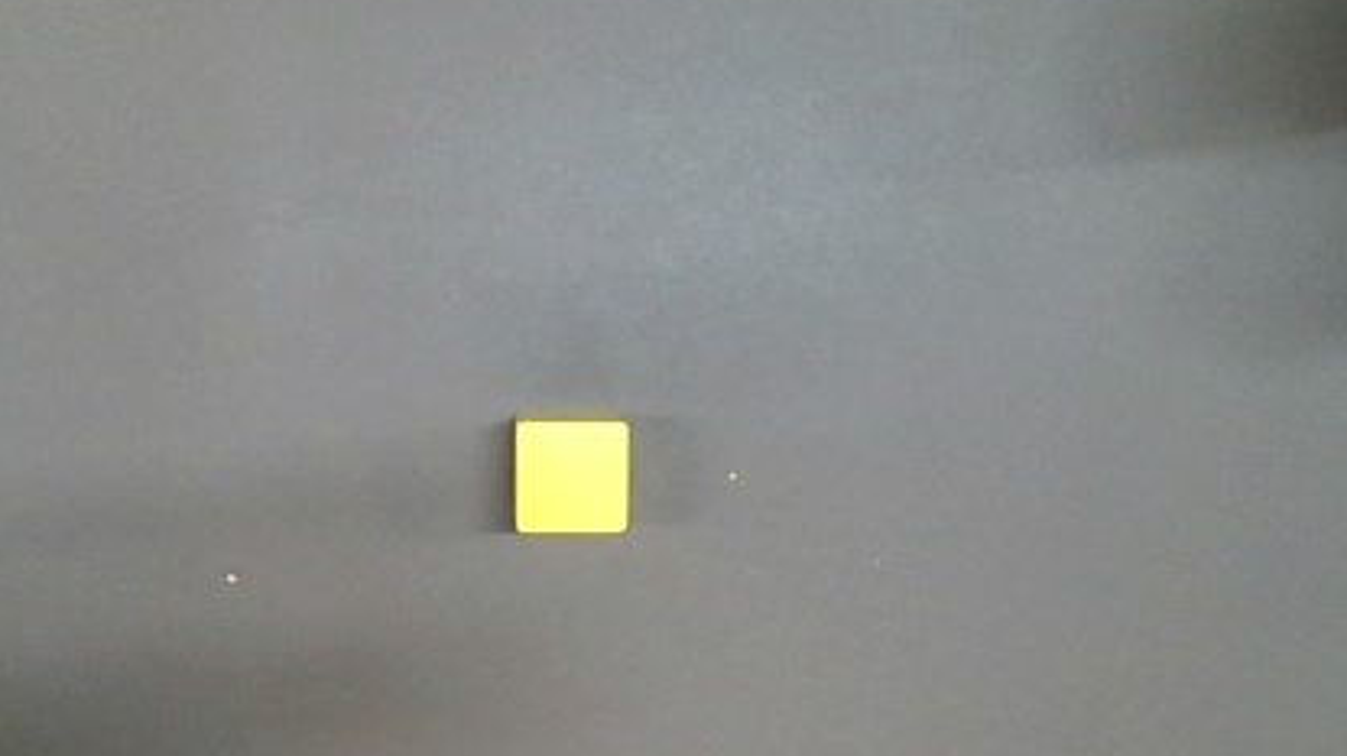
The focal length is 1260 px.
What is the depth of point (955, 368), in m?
0.592
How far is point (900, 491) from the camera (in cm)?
60.1
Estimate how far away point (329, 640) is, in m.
0.615
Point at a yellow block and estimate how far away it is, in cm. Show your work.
Pixel: (572, 478)
Edge pixels: (517, 476), (628, 476)
Size in pixels = 628 − 517 = 111 px
Real size ≈ 5.0 cm
Distance = focal length × real size / size in pixels = 1260 × 5.0 / 111 = 56.8 cm
